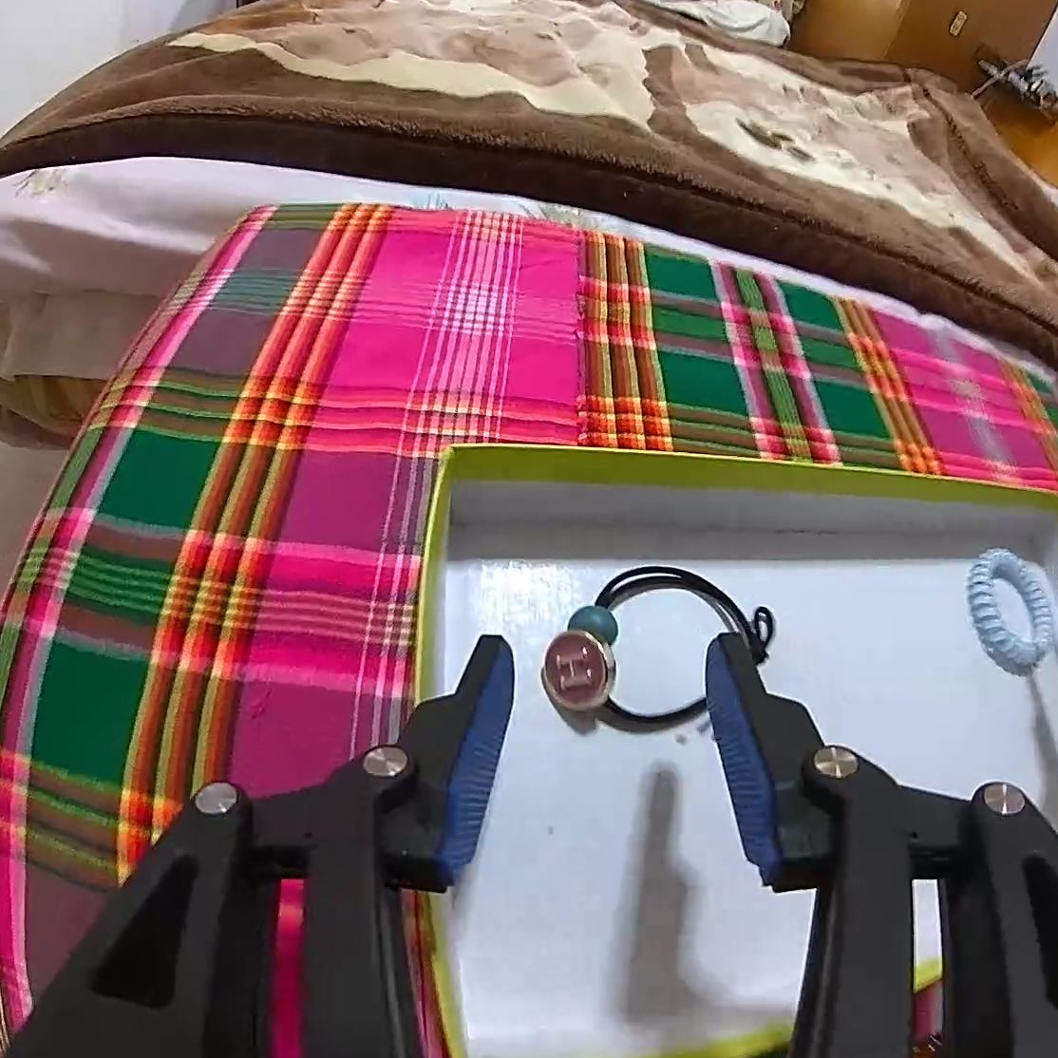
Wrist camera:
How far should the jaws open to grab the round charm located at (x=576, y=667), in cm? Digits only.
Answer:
2
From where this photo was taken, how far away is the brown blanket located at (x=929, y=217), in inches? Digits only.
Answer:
26
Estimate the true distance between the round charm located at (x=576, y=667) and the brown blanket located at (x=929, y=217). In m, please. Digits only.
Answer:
0.83
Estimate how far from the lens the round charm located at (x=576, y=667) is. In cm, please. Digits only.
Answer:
14
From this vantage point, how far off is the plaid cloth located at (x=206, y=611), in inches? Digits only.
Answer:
5
